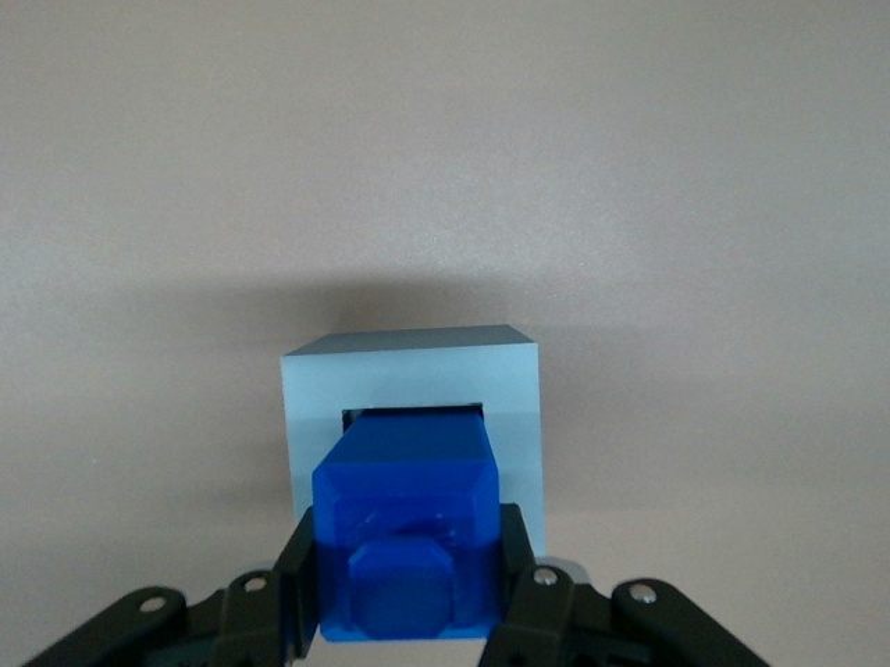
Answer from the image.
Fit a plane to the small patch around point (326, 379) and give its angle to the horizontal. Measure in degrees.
approx. 1°
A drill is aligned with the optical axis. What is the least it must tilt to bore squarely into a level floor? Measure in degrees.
approx. 5°
